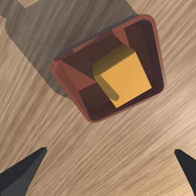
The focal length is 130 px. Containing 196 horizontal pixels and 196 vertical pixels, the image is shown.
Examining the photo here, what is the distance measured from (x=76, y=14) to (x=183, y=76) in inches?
5.33

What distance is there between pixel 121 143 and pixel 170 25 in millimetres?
171

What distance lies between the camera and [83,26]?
11.3 centimetres

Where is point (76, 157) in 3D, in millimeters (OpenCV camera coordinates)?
(-35, 97, 210)

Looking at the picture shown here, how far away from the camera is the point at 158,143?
210 mm

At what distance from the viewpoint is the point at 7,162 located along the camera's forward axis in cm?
20.0

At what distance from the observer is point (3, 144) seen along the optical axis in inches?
7.10

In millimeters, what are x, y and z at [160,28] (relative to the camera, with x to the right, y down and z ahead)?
(61, -67, 117)

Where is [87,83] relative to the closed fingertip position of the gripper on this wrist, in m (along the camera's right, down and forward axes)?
(-0.022, -0.059, 0.034)

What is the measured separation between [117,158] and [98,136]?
70mm

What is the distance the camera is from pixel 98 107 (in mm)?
156

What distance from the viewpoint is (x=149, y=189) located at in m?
0.307

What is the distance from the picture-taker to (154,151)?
22.3 cm

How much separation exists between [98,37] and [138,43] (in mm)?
47

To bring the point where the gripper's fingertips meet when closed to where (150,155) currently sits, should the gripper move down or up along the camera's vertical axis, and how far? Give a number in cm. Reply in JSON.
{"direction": "down", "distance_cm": 6.4}

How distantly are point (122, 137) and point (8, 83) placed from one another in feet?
0.529

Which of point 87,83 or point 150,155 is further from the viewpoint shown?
point 150,155

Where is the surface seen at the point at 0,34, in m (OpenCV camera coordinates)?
(-0.080, -0.053, 0.114)

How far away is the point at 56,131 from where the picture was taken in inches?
6.92

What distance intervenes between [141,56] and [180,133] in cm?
16.1

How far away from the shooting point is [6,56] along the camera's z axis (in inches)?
4.84
